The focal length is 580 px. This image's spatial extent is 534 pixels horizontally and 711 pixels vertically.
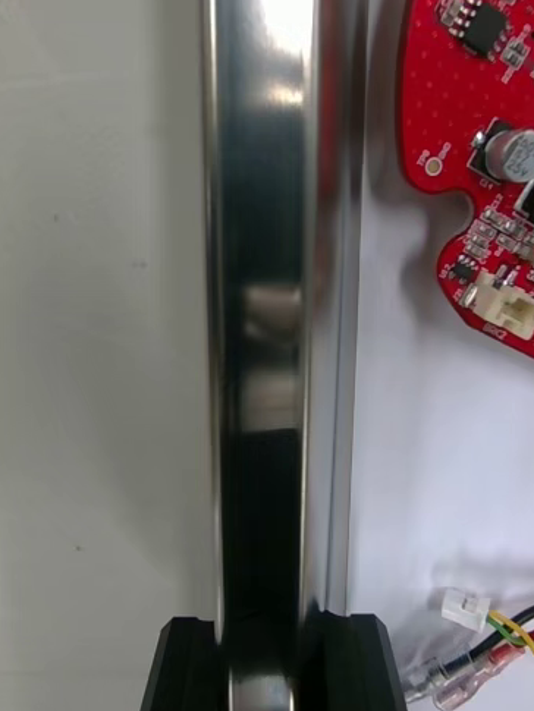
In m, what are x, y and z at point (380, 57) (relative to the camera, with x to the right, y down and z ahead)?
(0.016, -0.042, 0.080)

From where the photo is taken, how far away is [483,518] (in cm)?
10.6

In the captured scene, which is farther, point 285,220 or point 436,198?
point 436,198

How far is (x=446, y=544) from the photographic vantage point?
108 mm

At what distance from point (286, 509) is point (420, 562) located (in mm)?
46

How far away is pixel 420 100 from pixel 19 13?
5.7cm

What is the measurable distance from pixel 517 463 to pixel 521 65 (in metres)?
0.065

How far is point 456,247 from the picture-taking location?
0.080 m

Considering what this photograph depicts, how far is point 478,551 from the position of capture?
108 mm

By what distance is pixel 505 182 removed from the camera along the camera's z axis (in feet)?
0.252

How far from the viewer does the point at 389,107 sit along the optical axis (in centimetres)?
8.2

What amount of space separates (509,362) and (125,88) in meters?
0.074

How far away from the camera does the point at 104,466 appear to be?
0.106 meters

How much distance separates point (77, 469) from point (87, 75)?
6.6 cm

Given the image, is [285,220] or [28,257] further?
[28,257]

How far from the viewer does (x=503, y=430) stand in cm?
10.0

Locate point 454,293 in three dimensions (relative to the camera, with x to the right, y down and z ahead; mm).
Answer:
(27, -9, 83)

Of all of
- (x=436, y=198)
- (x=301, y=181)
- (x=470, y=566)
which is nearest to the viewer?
(x=301, y=181)

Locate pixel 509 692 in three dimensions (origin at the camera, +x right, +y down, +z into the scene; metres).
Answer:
(0.051, 0.071, 0.120)

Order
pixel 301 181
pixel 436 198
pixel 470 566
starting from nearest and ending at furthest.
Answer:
pixel 301 181 → pixel 436 198 → pixel 470 566

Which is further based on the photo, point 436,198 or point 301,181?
point 436,198

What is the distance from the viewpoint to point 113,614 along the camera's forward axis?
0.117 metres

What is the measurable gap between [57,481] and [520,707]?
0.107m
